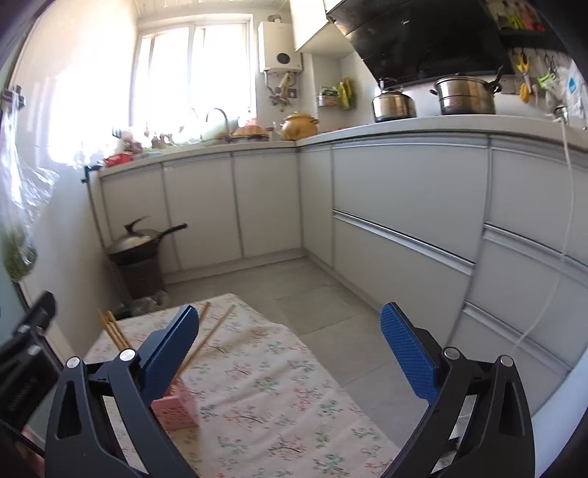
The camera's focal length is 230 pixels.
Determine whether the spot at pixel [160, 196] is positioned farther from the camera than the spot at pixel [293, 269]. Yes or no?
Answer:
no
Check whether the distance from the camera to the spot at pixel [276, 125] is below 4 meters. Yes or no?
Answer:
yes
What's the distance between the spot at pixel [276, 125] and the spot at pixel [240, 254] in meters?
Answer:
Somewhere around 1.03 meters.
